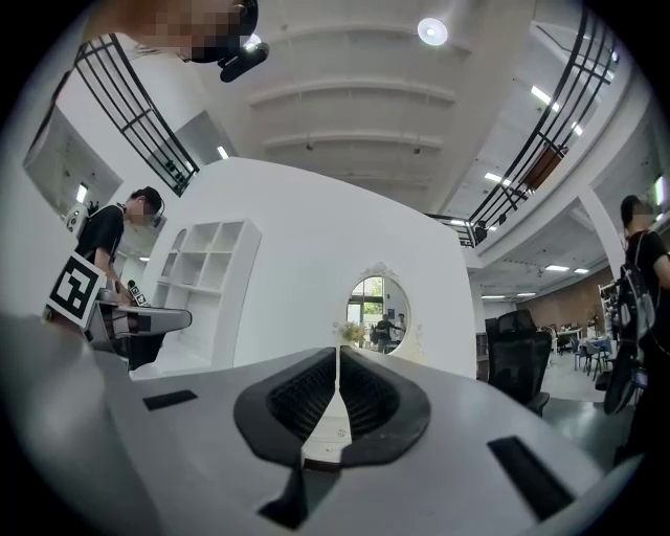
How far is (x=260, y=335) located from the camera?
107.3cm

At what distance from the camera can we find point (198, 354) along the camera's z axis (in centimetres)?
99.3

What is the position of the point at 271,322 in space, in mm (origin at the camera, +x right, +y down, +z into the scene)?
(-477, 409, 1103)

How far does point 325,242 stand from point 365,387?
127.6 cm

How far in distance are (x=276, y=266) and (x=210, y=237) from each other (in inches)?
32.75

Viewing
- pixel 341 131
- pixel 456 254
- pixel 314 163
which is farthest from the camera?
pixel 314 163

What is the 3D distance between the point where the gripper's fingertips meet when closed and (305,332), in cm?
105.9

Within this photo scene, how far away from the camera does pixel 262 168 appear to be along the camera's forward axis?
6.108 feet

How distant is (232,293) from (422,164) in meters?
5.831

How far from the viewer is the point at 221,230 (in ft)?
3.952

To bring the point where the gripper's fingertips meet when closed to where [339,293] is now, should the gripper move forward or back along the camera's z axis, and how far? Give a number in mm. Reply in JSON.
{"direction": "forward", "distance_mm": 1041}

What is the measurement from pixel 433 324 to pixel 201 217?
8.845 ft

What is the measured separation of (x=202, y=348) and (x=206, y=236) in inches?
42.17

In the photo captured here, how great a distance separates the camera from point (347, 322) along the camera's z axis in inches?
40.30

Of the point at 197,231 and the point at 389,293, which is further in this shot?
the point at 197,231

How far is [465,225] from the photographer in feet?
10.967

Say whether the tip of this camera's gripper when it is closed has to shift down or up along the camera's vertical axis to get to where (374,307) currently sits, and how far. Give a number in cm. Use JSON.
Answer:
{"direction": "down", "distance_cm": 22.7}

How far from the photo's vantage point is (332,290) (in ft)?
3.808

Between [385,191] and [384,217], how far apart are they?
184.14 inches

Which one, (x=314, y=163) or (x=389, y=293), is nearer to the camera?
(x=389, y=293)

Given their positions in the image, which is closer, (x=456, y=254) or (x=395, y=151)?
(x=456, y=254)

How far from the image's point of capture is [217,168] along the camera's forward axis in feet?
6.803

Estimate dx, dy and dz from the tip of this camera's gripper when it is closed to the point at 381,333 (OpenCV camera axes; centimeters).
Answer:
(32.6, 40.0, 92.6)

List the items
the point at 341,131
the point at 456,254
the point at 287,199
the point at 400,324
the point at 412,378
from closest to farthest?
the point at 412,378
the point at 400,324
the point at 456,254
the point at 287,199
the point at 341,131

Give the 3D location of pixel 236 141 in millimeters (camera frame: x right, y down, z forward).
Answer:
(-2687, -3419, 3181)

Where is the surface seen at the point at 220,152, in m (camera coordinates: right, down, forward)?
(-3.313, -3.340, 3.348)

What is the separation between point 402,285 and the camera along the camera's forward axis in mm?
1121
